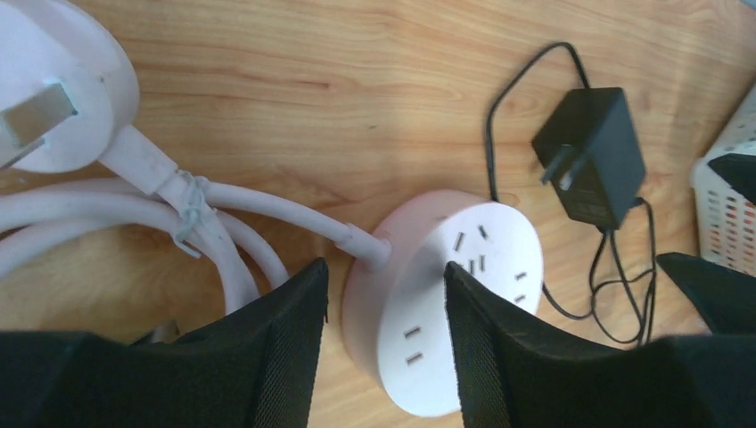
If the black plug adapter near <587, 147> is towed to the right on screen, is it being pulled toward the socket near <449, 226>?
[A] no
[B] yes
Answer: A
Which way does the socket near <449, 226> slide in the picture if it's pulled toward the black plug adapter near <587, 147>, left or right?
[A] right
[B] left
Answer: A
